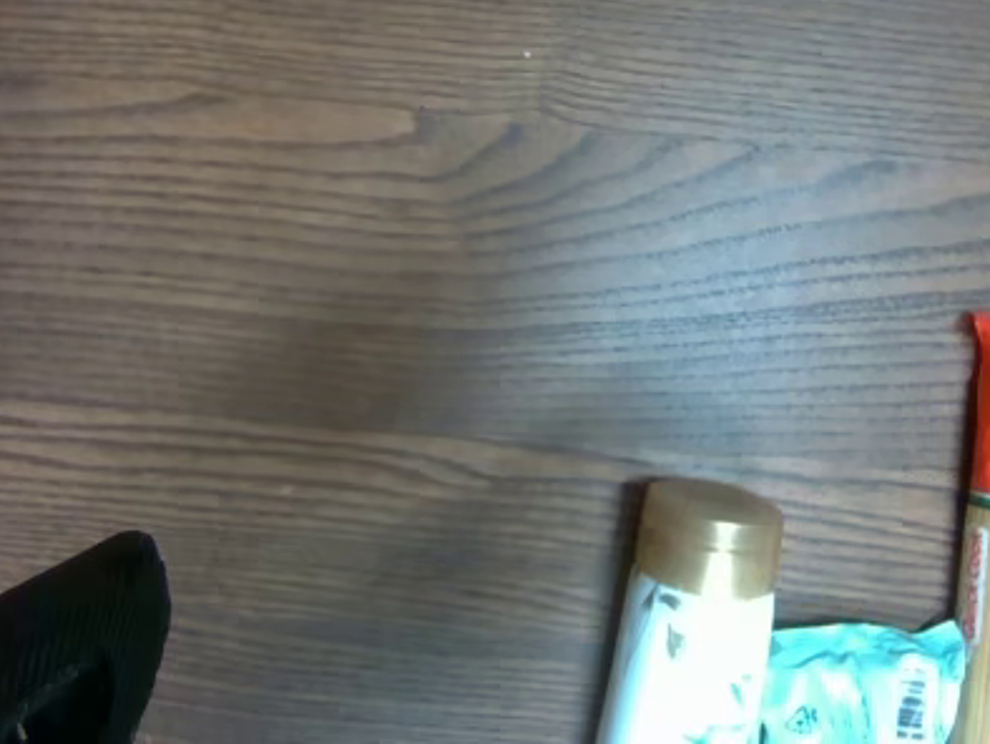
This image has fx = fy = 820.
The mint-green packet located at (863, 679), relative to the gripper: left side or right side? Right.
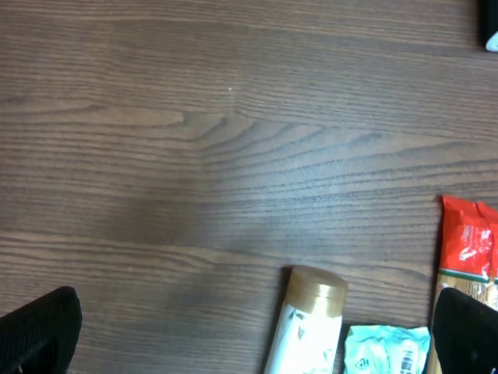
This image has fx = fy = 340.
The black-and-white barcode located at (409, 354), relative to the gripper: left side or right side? Right.
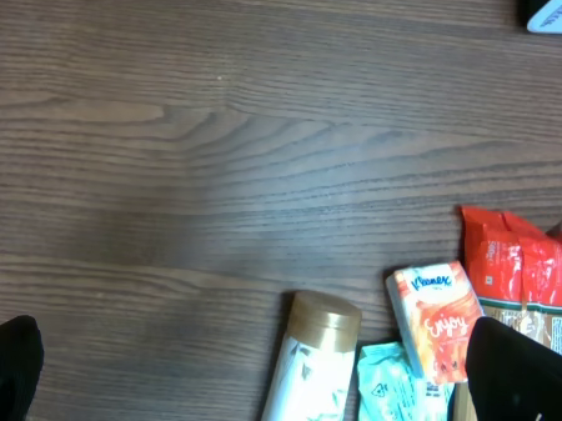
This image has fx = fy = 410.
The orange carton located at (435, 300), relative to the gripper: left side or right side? Right.
